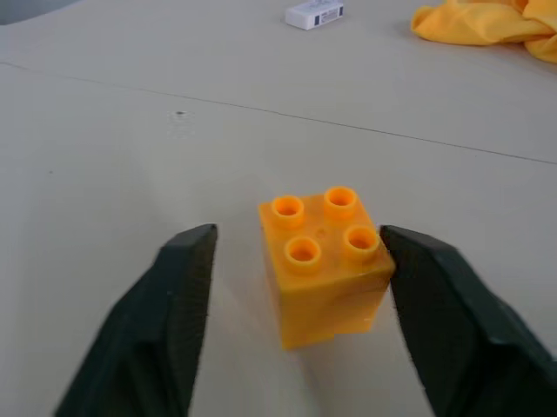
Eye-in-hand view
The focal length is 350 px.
Between pixel <201, 210> and the orange-yellow cube at <325, 265>, the greater distance from the camera belongs to pixel <201, 210>.
Between pixel <167, 195> and pixel <171, 119>, the greater distance from the camera belongs to pixel <171, 119>.
Between pixel <445, 29> and pixel <162, 208>, the greater distance from the camera belongs to pixel <445, 29>.
Between pixel <180, 182> and pixel <355, 276>, the greater distance from the camera belongs to pixel <180, 182>.
